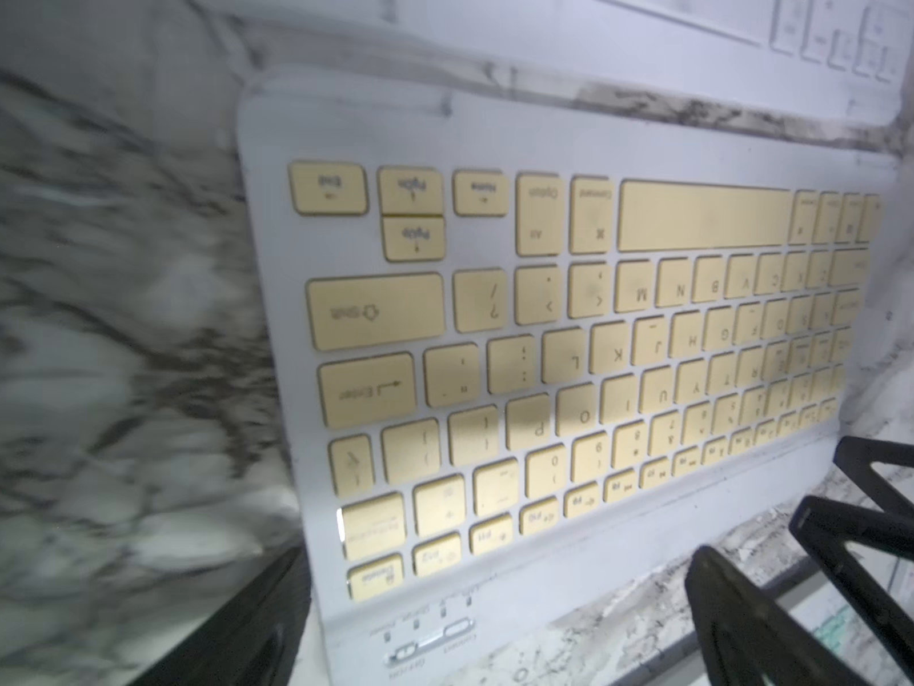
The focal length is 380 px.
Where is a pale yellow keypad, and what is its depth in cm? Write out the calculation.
Position in the image: (327, 184)
Opposite edges: (291, 188), (365, 188)
Size in pixels = 365 - 291 = 74 px
Real size ≈ 1.4 cm
Distance from the camera = focal length * real size / size in pixels = 380 * 1.4 / 74 = 7.2 cm
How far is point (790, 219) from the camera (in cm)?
14.2
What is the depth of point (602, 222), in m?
0.106
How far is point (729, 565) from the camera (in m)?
0.076
